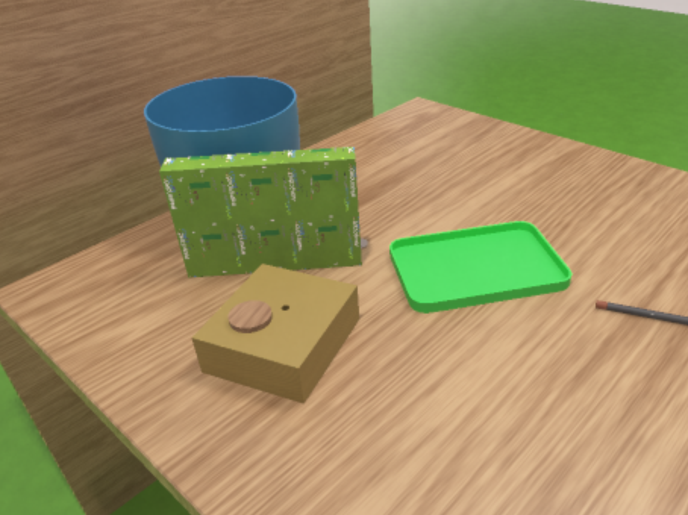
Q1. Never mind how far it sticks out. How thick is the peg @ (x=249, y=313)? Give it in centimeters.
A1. 4.6

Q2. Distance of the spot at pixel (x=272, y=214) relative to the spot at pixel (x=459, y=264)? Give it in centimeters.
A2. 25.0

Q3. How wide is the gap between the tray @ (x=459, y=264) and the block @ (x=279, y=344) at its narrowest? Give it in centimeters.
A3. 6.4

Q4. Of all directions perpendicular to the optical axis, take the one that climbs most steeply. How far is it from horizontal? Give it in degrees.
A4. 55

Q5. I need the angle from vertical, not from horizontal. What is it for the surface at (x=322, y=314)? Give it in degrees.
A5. 90

